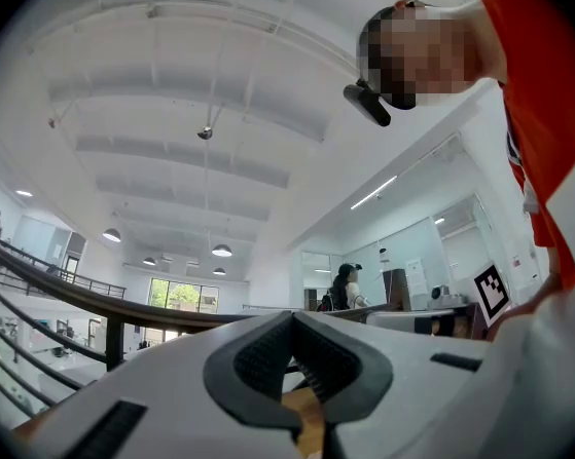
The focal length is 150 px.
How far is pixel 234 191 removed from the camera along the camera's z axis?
12.781 ft

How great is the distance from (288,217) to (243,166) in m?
1.50

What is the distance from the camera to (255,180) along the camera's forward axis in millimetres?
3426

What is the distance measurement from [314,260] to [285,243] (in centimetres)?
144.7

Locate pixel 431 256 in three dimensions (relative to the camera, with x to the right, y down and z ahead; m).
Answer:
(2.591, 0.450, 2.143)

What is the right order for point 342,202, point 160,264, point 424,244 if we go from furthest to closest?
point 160,264 → point 424,244 → point 342,202

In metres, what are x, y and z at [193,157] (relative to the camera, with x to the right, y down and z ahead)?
(-2.001, -1.560, 2.910)

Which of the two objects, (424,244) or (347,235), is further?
(347,235)

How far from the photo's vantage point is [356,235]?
396.4 cm

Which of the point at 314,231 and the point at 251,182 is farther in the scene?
the point at 251,182

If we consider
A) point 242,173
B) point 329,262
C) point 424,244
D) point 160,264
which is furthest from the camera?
point 160,264

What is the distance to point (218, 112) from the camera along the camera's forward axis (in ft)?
6.07

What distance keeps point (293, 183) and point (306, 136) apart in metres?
1.15

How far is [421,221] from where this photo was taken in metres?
2.45

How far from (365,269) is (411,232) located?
146.1 centimetres

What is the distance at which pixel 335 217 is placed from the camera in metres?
2.12

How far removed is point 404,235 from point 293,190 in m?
2.54

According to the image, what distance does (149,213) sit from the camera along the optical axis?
13.521 feet

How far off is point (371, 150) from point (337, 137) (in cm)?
82.1

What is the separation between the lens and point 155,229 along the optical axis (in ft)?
15.41

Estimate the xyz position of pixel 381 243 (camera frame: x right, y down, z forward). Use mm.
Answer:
(2181, 318, 3259)

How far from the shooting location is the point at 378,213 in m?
3.38
